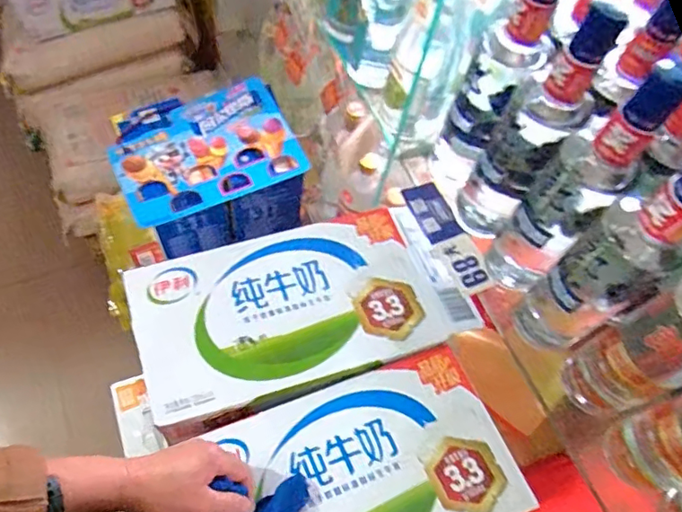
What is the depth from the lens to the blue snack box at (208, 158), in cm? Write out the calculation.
Opposite edges: (121, 194), (301, 145)
True span parallel to the image plane ≈ 34.0 cm
Span in the image = √((301 - 121)² + (194 - 145)²) = 187 px
Focal length ≈ 540 px
Distance from the camera = focal length · true span / span in the image = 540 · 34.0 / 187 = 98.2 cm
